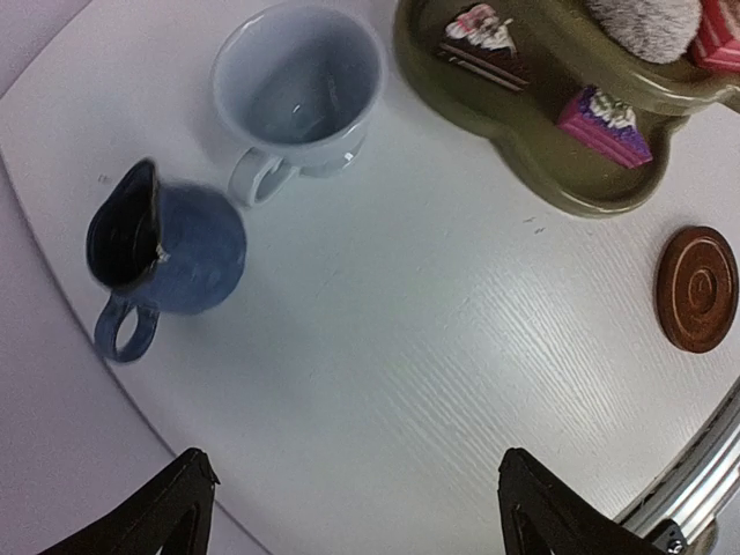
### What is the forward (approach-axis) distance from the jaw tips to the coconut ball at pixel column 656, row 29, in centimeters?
Still 8.0 centimeters.

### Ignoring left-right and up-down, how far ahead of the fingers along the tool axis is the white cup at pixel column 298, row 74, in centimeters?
Close to 18.4 centimeters.

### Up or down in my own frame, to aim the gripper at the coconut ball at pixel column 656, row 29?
Move up.

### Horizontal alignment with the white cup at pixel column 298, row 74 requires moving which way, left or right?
That's left.

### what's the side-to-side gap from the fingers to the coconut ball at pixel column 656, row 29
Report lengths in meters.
I'd say 0.124 meters right.

